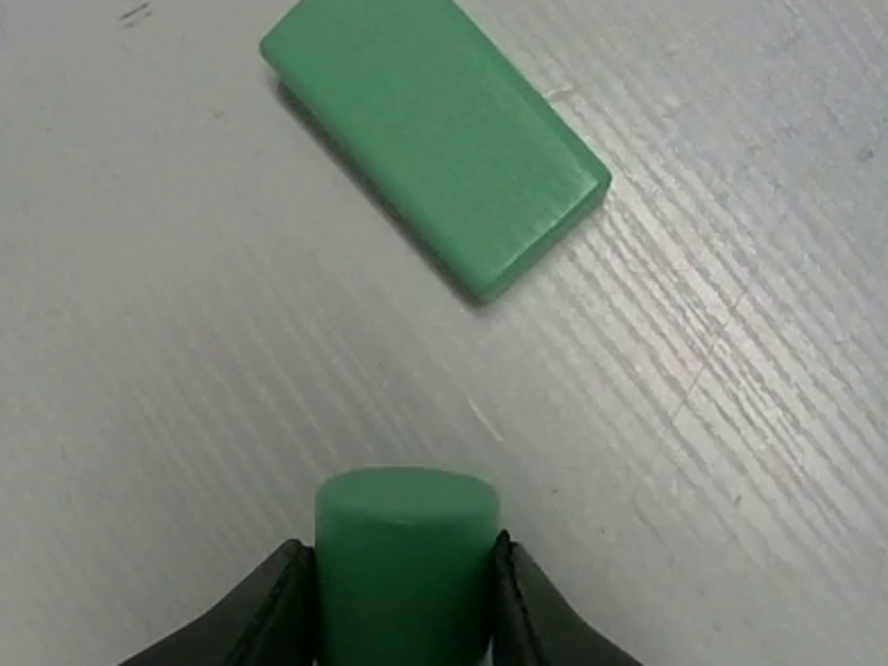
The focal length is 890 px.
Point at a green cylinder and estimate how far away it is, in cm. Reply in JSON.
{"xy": [404, 533], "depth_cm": 12.7}
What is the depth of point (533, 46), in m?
0.16
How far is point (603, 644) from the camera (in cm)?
10.0
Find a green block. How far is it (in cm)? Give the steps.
Position in the image: (388, 66)
Edge pixels: (365, 175), (499, 53)
Span in the image = sqrt((499 - 365)^2 + (175 - 53)^2) = 181 px
True span ≈ 3.0 cm
Depth = focal length * true span / span in the image = 890 * 3.0 / 181 = 14.8 cm
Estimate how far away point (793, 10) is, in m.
0.16
